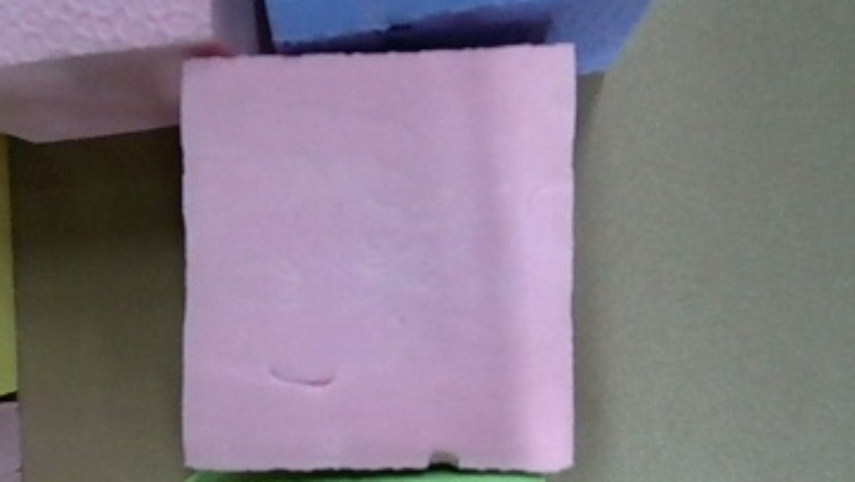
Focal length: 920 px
Let's figure out how wide the pink block @ (x=381, y=197) is. Report lengths in centimeters.
The pink block @ (x=381, y=197) measures 6 cm across.
